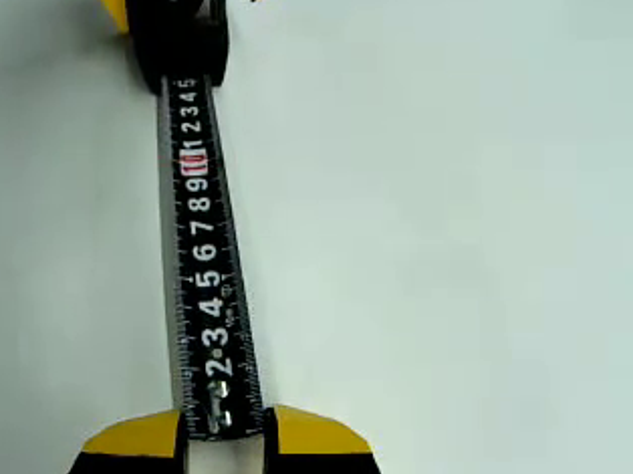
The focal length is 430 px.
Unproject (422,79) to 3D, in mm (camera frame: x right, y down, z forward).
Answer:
(60, -82, 215)

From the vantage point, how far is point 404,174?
0.18 m

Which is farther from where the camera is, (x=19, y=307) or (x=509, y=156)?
(x=509, y=156)

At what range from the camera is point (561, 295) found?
0.545ft

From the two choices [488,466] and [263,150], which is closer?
[488,466]

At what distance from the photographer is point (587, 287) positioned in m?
0.17

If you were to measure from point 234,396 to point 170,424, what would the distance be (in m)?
0.03

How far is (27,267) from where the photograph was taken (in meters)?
0.14

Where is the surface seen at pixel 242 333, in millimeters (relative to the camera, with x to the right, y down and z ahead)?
(-22, 31, 131)

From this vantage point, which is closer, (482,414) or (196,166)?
(482,414)

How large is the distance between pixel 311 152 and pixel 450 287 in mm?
81

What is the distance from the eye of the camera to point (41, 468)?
10.4cm

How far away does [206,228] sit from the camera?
147 mm

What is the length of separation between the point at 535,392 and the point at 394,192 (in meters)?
0.10

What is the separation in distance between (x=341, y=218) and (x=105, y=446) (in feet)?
0.39

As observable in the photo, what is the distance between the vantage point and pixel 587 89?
24.5 centimetres

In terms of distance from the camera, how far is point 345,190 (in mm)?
174

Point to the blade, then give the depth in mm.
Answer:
(200,275), 138 mm
